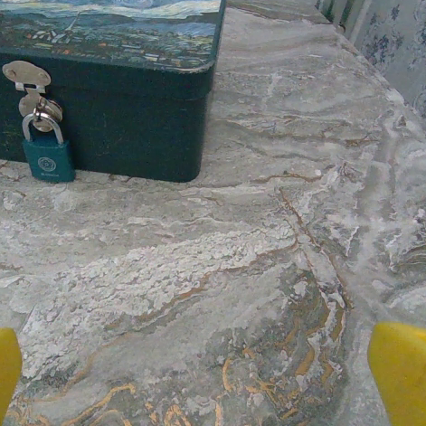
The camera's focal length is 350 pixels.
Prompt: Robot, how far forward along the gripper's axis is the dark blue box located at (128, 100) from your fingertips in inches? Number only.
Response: 4.3

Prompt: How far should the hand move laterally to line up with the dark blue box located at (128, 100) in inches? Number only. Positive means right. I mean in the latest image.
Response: -1.2

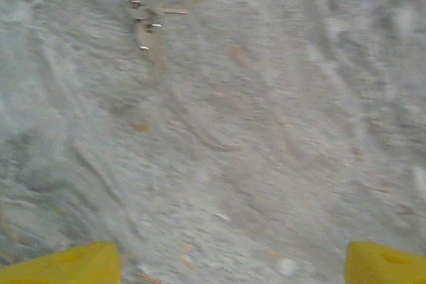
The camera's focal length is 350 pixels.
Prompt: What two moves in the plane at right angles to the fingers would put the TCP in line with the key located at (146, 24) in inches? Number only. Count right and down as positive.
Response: -1.7, -1.8

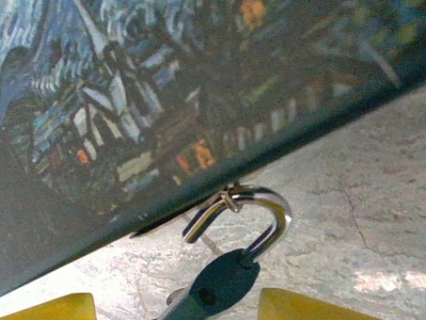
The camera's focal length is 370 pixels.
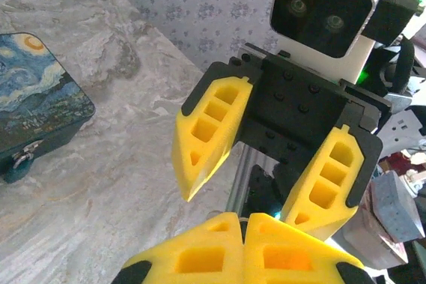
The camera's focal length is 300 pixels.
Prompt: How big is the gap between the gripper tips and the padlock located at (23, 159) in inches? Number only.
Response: 12.4

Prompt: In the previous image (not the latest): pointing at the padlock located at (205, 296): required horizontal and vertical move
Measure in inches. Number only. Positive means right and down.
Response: +0.3, +0.0

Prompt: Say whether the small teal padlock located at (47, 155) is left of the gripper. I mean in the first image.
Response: yes

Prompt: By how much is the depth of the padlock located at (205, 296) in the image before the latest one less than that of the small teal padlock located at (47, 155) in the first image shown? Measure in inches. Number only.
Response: 3.8

